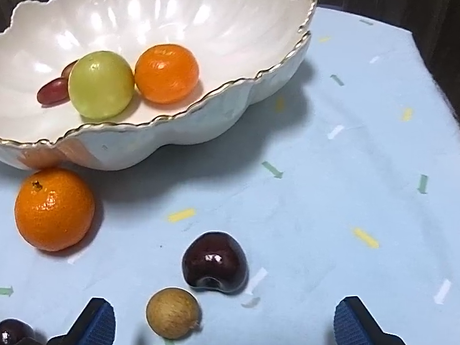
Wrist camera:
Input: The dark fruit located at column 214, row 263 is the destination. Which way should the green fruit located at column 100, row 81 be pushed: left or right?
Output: Right
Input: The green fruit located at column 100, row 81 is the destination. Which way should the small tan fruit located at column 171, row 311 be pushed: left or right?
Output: Left
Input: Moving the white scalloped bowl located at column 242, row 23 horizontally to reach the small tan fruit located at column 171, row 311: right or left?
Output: Left
